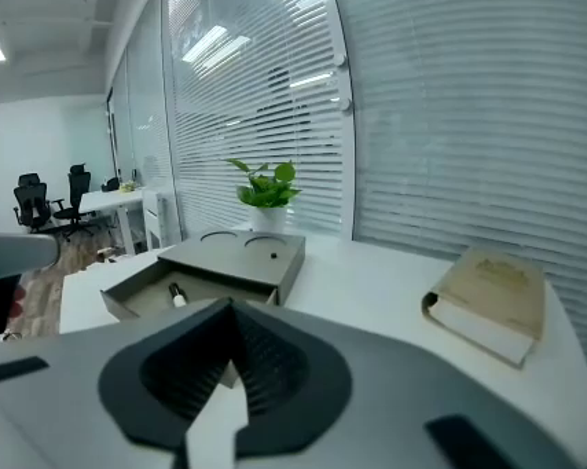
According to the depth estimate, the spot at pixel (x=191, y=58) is 0.695 m from the camera.
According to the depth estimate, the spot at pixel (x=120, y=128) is 1.828 m from the camera.
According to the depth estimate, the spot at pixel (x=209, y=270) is 0.308 m from the camera.
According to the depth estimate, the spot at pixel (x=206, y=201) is 0.967 m from the camera.
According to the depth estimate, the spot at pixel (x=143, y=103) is 1.155 m from the camera.
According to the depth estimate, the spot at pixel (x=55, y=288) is 1.118 m from the camera.
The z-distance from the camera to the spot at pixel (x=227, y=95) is 0.659 m.
